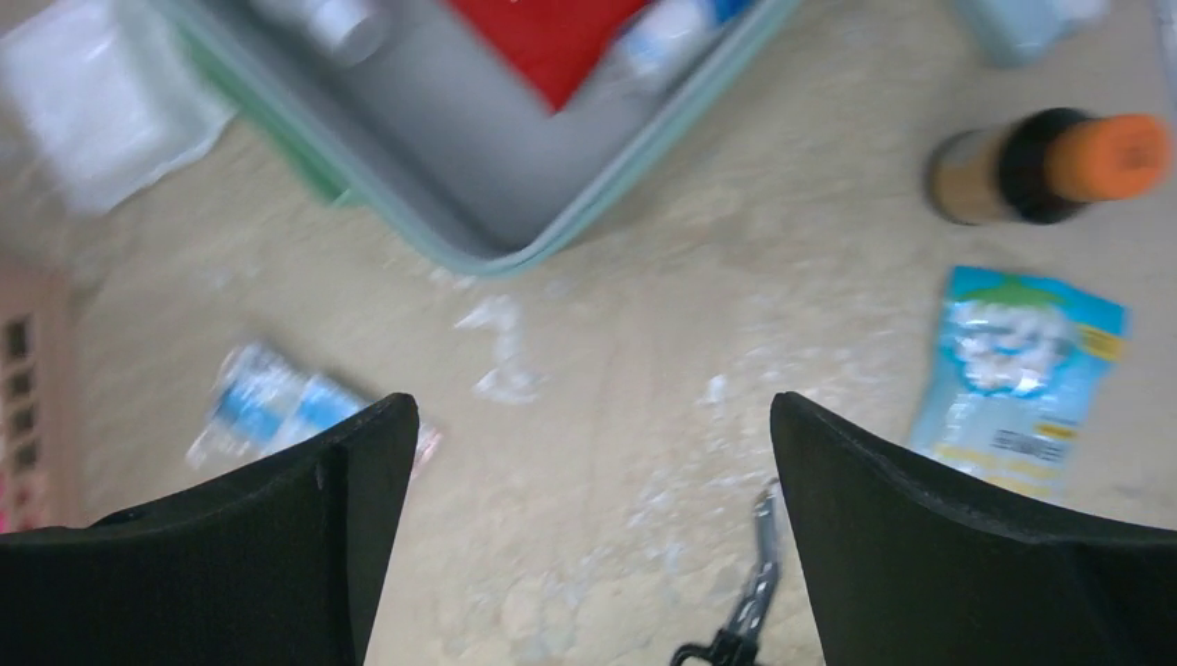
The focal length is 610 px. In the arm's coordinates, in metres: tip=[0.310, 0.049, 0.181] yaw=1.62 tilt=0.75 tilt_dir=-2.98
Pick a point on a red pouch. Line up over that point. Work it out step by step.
Red pouch: pixel (553, 35)
Where the gripper would land: (629, 322)
Gap right in the picture ≈ -0.034 m
Gap up in the picture ≈ 0.133 m
Picture right, in the arm's axes = (cos(yaw), sin(yaw)) = (cos(1.62), sin(1.62)) = (-0.049, 0.999)
Picture up, in the arm's axes = (-sin(yaw), cos(yaw)) = (-0.999, -0.049)
Move = gap right * picture right + gap up * picture up = -0.034 * (-0.049, 0.999) + 0.133 * (-0.999, -0.049) = (-0.131, -0.040) m
Goal = tip + move = (0.310, 0.049) + (-0.131, -0.040) = (0.179, 0.009) m
Distance to move = sqrt((-0.131)^2 + (-0.040)^2) = 0.137 m
Lined up to begin with (within 0.02 m)? 0.137 >= 0.02, so no
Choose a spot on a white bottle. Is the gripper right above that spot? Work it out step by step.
White bottle: pixel (672, 33)
Where the gripper would land: (629, 322)
Gap right in the picture ≈ 0.018 m
Gap up in the picture ≈ 0.129 m
Picture right, in the arm's axes = (cos(yaw), sin(yaw)) = (cos(1.62), sin(1.62)) = (-0.049, 0.999)
Picture up, in the arm's axes = (-sin(yaw), cos(yaw)) = (-0.999, -0.049)
Move = gap right * picture right + gap up * picture up = 0.018 * (-0.049, 0.999) + 0.129 * (-0.999, -0.049) = (-0.130, 0.012) m
Goal = tip + move = (0.310, 0.049) + (-0.130, 0.012) = (0.180, 0.061) m
Distance to move = sqrt((-0.130)^2 + 0.012^2) = 0.131 m
Lined up (within 0.02 m)? 0.131 >= 0.02, so no
